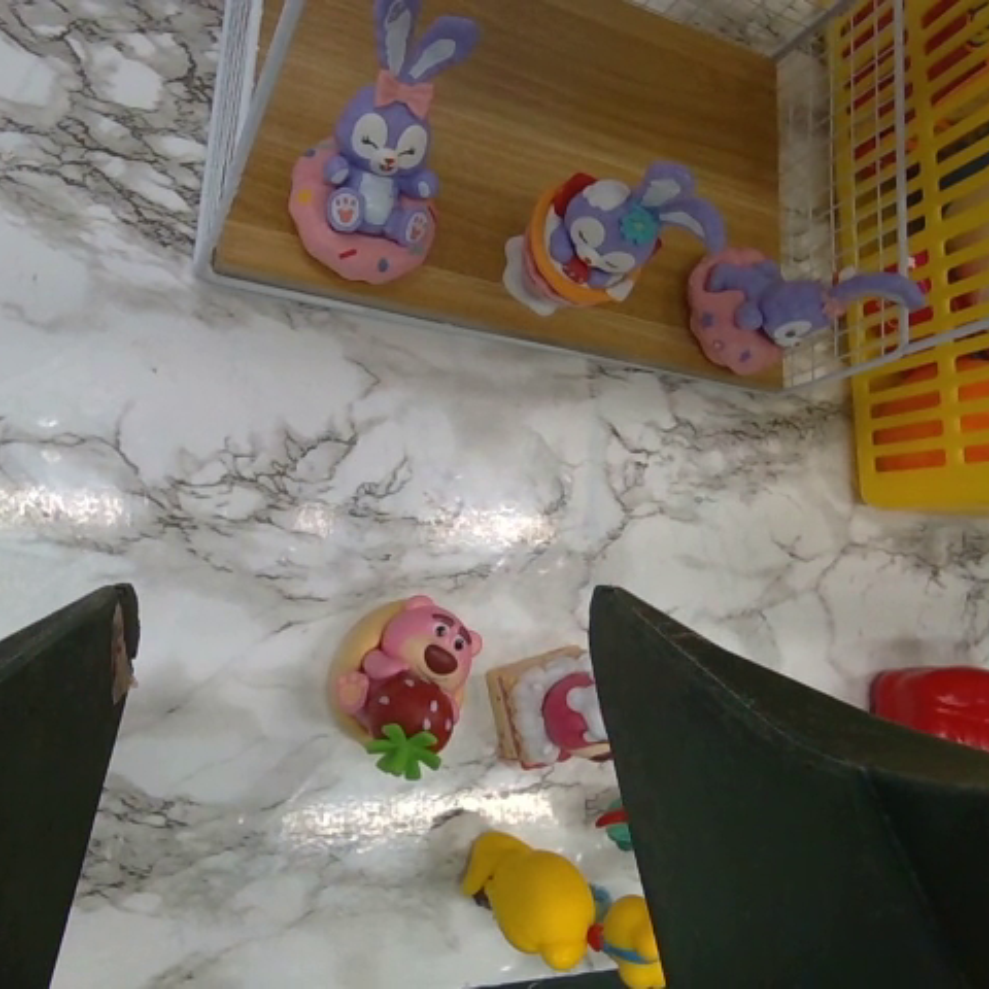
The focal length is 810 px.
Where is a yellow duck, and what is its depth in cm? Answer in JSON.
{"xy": [538, 895], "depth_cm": 29.4}
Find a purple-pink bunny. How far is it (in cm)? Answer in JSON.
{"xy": [378, 169], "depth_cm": 30.6}
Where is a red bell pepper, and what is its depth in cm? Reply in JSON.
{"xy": [981, 709], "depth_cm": 38.1}
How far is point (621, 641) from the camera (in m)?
0.129
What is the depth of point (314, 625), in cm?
32.4
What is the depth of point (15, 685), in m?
0.103
